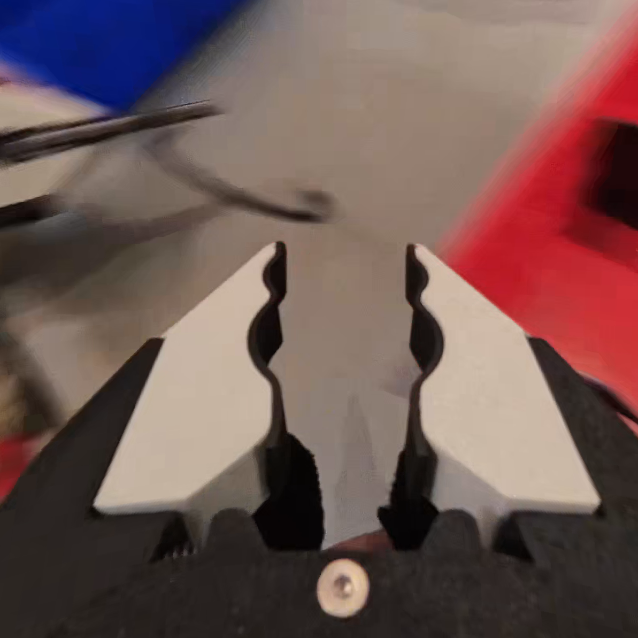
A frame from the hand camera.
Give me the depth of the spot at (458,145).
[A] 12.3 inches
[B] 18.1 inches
A

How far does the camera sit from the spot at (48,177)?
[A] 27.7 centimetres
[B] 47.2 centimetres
A

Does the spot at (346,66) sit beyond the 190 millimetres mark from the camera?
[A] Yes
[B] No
A

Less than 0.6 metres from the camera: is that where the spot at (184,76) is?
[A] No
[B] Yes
B

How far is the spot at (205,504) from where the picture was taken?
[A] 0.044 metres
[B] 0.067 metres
B

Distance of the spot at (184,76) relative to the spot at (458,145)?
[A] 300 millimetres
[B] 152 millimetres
A

